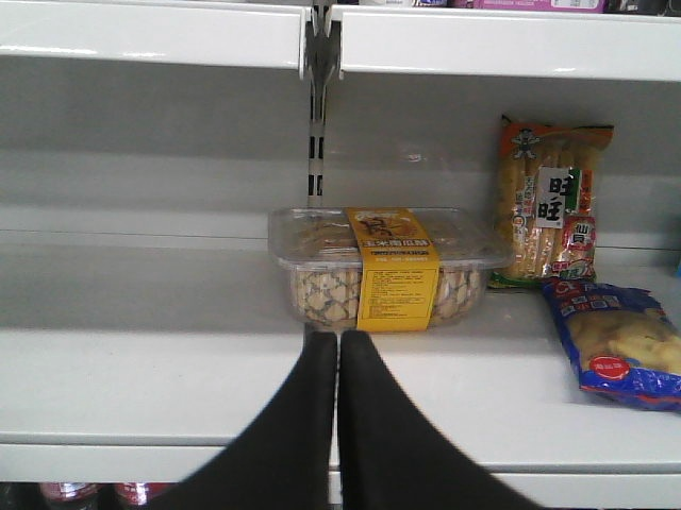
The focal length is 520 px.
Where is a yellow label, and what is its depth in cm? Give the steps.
Pixel: (400, 271)
Opposite edges: (363, 271), (439, 263)
Size in pixels = √((439 - 363)² + (271 - 263)²) = 76 px
True size ≈ 7.1 cm
Distance = focal length × true size / size in pixels = 520 × 7.1 / 76 = 48.6 cm
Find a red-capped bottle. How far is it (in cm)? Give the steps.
Pixel: (71, 494)
Opposite edges: (43, 496), (97, 496)
Size in pixels = 97 - 43 = 54 px
True size ≈ 5.6 cm
Distance = focal length × true size / size in pixels = 520 × 5.6 / 54 = 53.9 cm
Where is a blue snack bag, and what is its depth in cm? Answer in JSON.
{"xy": [620, 340], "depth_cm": 46.8}
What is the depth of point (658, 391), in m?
0.417
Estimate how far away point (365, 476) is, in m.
0.066
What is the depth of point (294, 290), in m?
0.510
